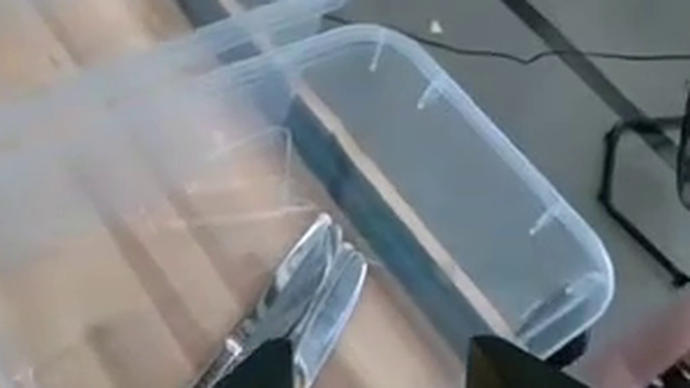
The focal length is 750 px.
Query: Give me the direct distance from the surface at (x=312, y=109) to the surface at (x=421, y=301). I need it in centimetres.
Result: 15.5
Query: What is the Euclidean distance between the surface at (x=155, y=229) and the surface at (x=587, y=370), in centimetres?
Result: 31.3
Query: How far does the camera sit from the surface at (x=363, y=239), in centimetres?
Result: 49.5
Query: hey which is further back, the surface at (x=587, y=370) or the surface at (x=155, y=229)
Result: surface at (x=155, y=229)
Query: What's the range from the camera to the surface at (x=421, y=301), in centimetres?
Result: 47.5
